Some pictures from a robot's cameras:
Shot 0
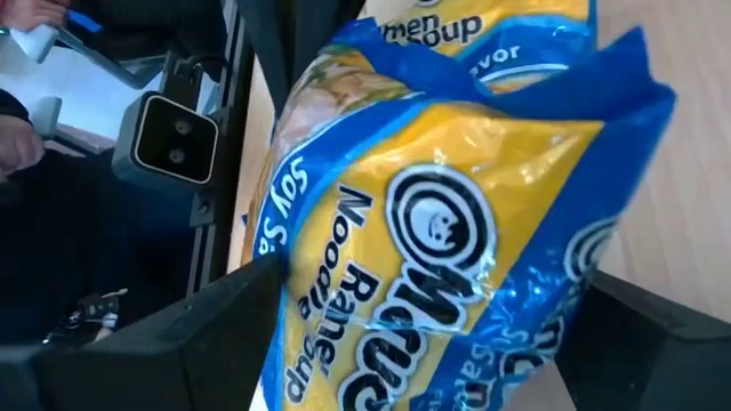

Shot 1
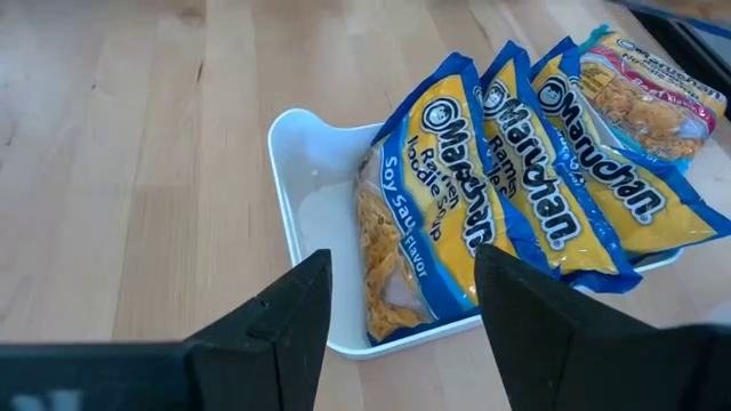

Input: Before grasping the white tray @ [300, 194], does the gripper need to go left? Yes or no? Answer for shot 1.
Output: Yes.
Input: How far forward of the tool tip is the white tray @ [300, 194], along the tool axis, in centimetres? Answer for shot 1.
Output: ~15.6 centimetres.
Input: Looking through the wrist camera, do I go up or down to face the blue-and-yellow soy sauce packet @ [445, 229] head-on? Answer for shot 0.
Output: Up.
